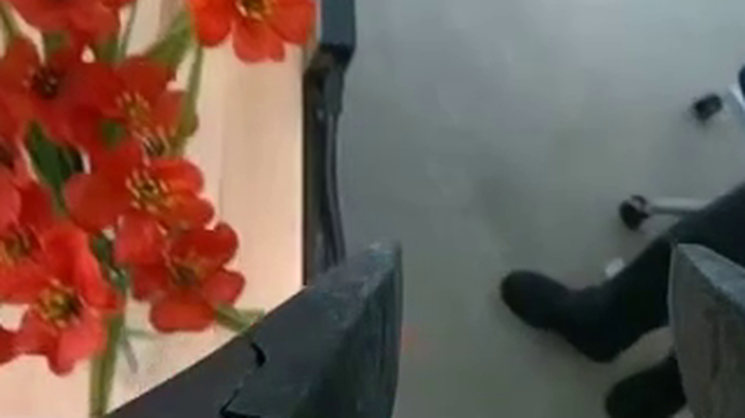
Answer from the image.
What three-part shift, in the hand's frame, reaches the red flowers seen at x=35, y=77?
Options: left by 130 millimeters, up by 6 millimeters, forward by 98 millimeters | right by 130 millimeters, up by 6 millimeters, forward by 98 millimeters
left by 130 millimeters, up by 6 millimeters, forward by 98 millimeters
